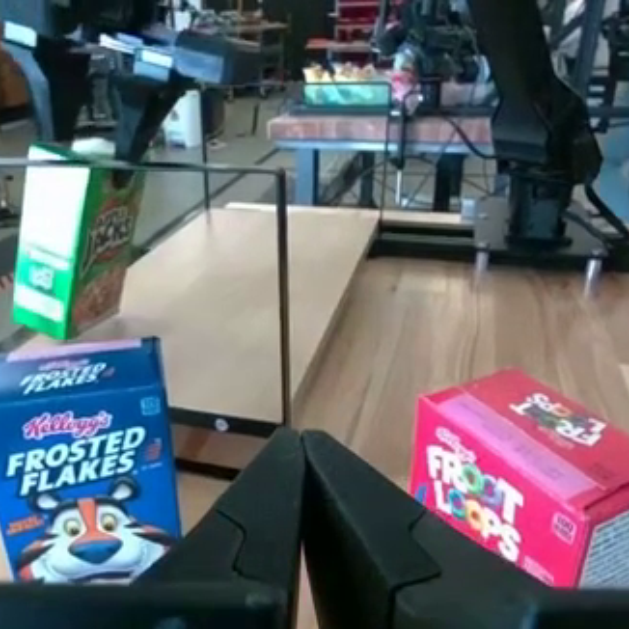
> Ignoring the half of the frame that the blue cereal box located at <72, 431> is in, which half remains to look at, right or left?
right
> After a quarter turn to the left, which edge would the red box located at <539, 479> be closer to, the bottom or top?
top
